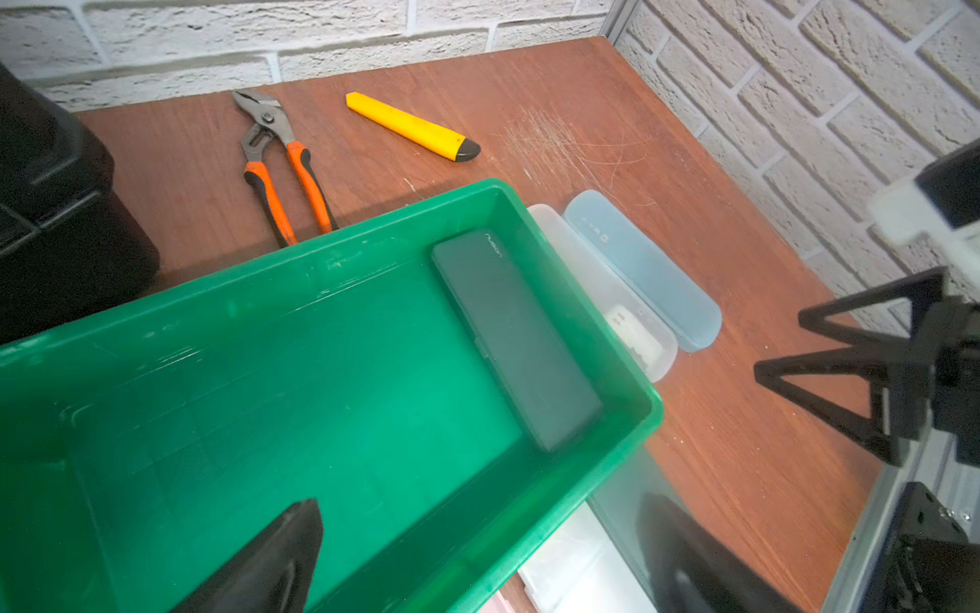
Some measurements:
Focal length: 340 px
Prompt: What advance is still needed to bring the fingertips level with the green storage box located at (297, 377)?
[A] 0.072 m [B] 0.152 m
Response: B

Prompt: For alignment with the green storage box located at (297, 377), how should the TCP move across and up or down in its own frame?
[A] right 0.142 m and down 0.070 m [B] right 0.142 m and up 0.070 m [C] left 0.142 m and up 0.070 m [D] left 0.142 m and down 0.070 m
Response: D

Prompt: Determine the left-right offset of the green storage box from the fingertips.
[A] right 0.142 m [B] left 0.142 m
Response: B

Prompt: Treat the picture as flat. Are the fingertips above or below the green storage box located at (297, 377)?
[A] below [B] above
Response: A

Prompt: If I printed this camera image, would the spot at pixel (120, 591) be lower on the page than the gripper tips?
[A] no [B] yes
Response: B

